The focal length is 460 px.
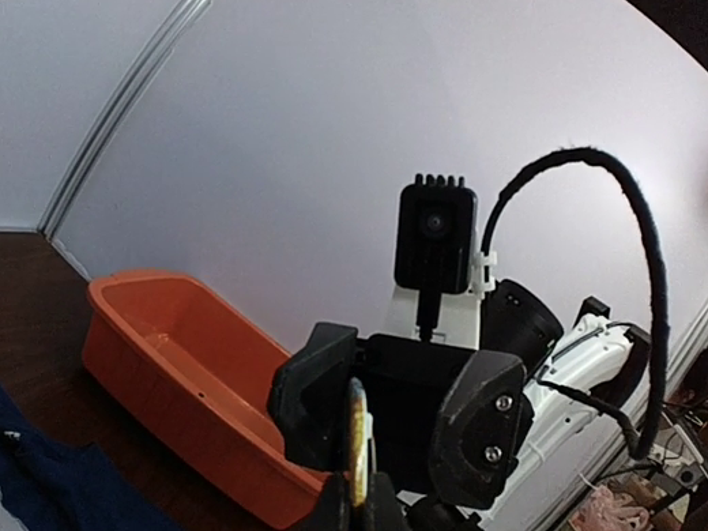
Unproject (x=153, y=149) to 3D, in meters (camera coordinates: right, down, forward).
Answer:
(-0.344, -0.198, 0.717)

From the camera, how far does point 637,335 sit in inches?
15.78

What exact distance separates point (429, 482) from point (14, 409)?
38.5 centimetres

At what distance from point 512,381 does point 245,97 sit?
661 mm

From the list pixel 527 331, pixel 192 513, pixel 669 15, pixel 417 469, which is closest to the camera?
pixel 417 469

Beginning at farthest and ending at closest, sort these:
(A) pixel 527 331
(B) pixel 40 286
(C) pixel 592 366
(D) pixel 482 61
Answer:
1. (D) pixel 482 61
2. (B) pixel 40 286
3. (C) pixel 592 366
4. (A) pixel 527 331

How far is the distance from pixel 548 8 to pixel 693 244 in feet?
1.524

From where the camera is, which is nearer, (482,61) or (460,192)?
(460,192)

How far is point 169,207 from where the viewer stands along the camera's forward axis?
0.719 m

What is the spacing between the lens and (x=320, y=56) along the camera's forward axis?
682 mm

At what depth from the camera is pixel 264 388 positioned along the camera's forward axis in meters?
0.675

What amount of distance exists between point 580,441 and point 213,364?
23.83 inches

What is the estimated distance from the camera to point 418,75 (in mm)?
667

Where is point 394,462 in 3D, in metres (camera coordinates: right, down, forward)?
(0.018, 0.086, 0.188)

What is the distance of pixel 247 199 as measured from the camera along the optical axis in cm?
70.5

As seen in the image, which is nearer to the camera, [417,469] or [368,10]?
[417,469]

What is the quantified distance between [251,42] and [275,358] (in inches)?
20.31

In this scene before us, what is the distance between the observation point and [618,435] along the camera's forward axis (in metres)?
0.638

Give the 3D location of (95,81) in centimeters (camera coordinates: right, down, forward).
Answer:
(-42.1, -29.8, 62.4)

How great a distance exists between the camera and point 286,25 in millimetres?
685

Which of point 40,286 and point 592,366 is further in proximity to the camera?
point 40,286

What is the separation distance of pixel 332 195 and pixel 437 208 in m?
0.497

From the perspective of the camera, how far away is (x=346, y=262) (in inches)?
27.29
